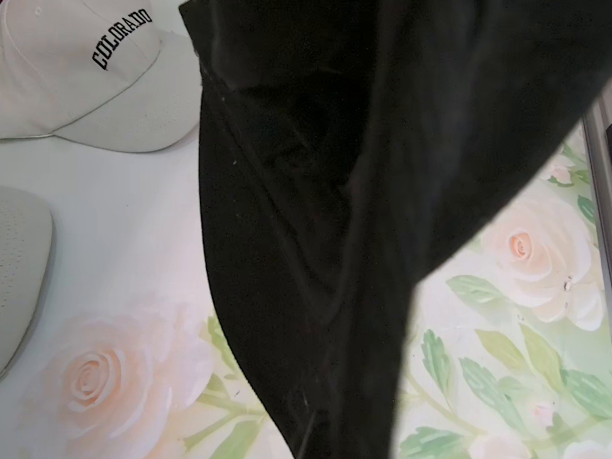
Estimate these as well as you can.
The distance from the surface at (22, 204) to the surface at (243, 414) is 242 mm.
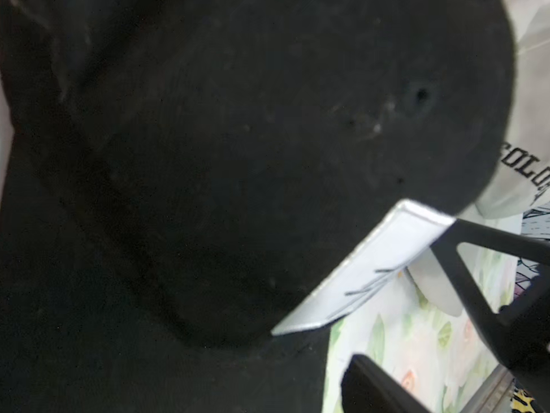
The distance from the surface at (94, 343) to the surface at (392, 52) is 107 mm.
